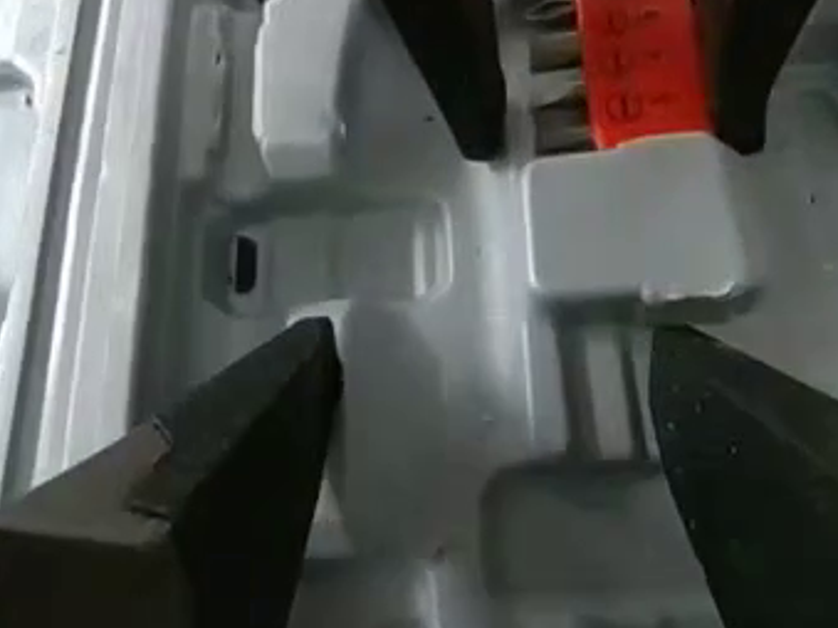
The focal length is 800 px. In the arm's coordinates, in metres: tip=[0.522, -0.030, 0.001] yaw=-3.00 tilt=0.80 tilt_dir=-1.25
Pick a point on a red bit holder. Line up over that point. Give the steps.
Red bit holder: pixel (621, 3)
Spot straight below the gripper: (488, 358)
Error right in the image ≈ 0.023 m
Error up in the image ≈ 0.051 m
Image right, in the arm's axes = (cos(yaw), sin(yaw)) = (cos(-3.00), sin(-3.00)) = (-0.990, -0.141)
Image up, in the arm's axes = (-sin(yaw), cos(yaw)) = (0.141, -0.990)
Move = error right × image right + error up × image up = 0.023 × (-0.990, -0.141) + 0.051 × (0.141, -0.990) = (-0.016, -0.054) m
New position = tip + move = (0.522, -0.030) + (-0.016, -0.054) = (0.506, -0.084) m
Distance to move = √((-0.016)² + (-0.054)²) = 0.056 m
Lined up already (within 0.02 m)? 0.056 ≥ 0.02, so no
